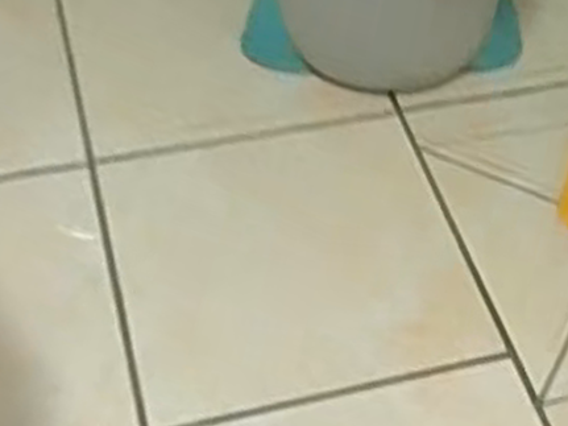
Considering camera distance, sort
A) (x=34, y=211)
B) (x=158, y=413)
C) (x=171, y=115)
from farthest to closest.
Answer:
(x=171, y=115) > (x=34, y=211) > (x=158, y=413)

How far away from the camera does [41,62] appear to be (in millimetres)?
1115

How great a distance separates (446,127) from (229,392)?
0.386 meters

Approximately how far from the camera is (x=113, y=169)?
1021 mm

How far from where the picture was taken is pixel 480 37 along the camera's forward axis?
3.589 feet

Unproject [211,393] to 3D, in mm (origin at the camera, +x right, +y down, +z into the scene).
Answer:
(-58, 145, 844)

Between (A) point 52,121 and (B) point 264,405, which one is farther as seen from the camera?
(A) point 52,121

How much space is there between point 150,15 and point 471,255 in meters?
0.470

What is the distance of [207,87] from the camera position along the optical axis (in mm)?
1116

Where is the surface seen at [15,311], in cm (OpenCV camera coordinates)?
(-22.8, 8.4, 91.1)

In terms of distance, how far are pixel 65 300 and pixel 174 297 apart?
0.112 meters

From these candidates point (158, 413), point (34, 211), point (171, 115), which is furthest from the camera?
point (171, 115)

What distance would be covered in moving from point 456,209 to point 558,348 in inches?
7.28

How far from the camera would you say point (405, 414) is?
2.739 feet

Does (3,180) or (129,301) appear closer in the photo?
(129,301)

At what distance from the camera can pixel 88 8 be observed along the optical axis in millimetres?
1189

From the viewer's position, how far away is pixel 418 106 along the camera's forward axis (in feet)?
3.579

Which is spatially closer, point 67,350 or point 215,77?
point 67,350

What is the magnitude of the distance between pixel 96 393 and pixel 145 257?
12.5cm

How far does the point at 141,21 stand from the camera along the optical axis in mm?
1178

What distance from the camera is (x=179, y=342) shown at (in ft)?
2.814

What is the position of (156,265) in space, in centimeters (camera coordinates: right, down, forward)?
(-10.9, 4.5, 90.7)

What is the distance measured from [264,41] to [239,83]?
5.5 cm
